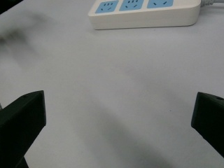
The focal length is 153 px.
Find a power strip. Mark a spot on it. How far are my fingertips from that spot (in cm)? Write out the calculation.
Where the fingertips would meet: at (114, 92), depth ≈ 11.2 cm
Power strip: at (145, 12), depth ≈ 21.6 cm
Ahead = object depth − fingertip depth = 21.6 − 11.2 = 10.4 cm
Right of the fingertips ≈ 5.2 cm
Down from the fingertips ≈ -10.9 cm
Straight-line distance = √(ahead² + right² + down²) = √(10.4² + 5.2² + (-10.9)²) = 15.9 cm
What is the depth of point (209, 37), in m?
0.192
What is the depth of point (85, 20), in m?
0.306
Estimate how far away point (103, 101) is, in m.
0.187
